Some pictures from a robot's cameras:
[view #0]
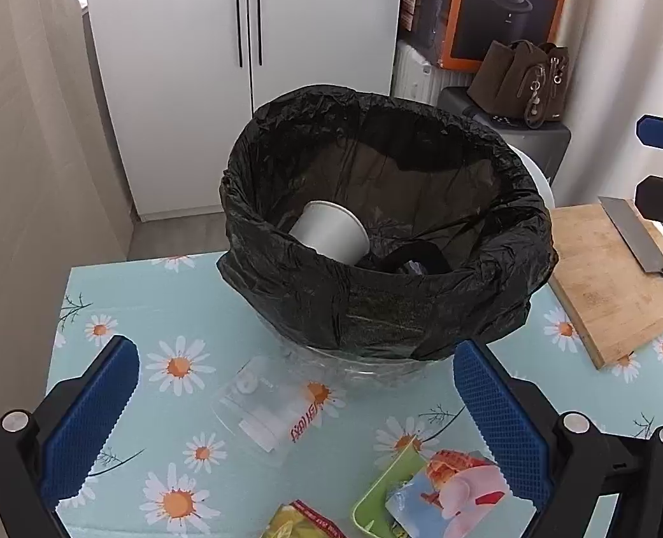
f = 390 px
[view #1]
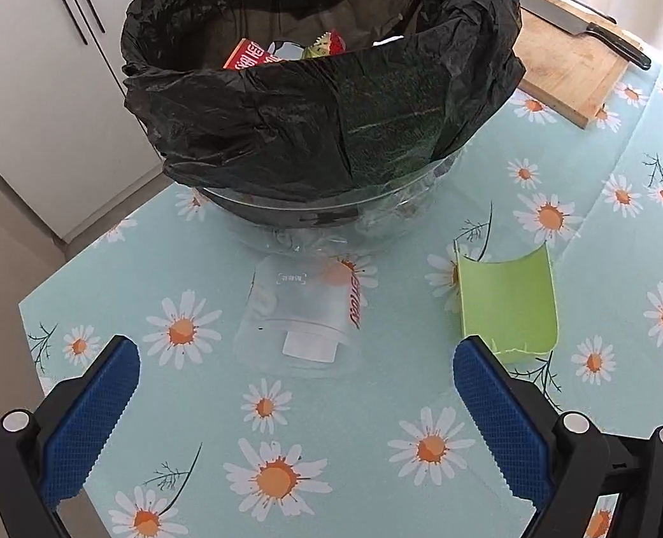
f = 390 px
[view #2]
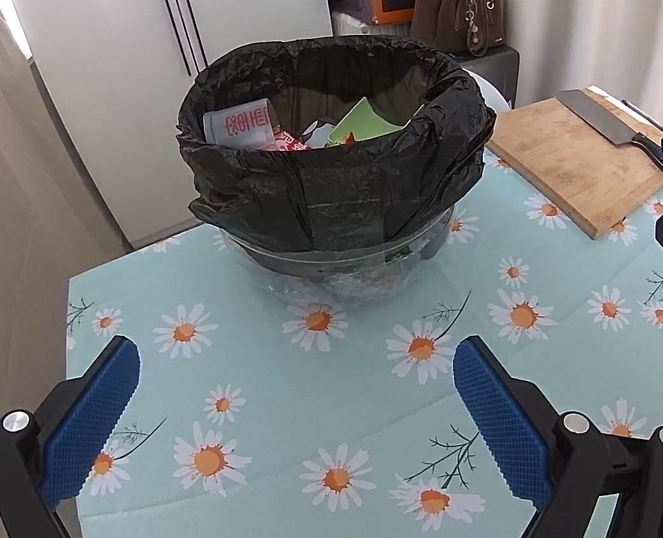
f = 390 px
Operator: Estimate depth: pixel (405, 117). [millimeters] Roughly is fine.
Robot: 396 mm
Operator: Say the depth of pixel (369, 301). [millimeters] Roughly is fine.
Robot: 370 mm
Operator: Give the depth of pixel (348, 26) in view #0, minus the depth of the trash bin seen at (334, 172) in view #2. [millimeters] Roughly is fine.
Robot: 862 mm
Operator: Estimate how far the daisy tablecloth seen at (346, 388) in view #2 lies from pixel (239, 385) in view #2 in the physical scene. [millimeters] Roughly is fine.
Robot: 92 mm
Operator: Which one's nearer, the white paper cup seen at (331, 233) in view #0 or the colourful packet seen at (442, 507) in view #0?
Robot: The colourful packet
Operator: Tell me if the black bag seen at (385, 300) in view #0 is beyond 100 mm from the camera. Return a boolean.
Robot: True
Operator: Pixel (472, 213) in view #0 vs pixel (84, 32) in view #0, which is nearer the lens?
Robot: Pixel (472, 213) in view #0
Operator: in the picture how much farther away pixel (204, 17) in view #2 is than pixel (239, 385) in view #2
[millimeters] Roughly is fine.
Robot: 669 mm
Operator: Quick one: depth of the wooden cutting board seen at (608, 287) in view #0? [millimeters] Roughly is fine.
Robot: 432 mm
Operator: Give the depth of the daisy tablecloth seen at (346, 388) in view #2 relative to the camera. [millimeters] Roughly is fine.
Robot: 317 mm
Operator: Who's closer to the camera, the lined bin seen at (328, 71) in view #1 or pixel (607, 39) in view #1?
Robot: The lined bin seen at (328, 71) in view #1
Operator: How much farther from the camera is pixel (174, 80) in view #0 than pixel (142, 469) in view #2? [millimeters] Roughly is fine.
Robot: 800 mm
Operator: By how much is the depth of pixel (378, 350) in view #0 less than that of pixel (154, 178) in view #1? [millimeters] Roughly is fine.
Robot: 1116 mm
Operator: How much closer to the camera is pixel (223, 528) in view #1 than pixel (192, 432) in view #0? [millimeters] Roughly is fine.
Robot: 92 mm
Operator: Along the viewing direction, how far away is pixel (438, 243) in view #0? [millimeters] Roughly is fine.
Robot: 403 mm
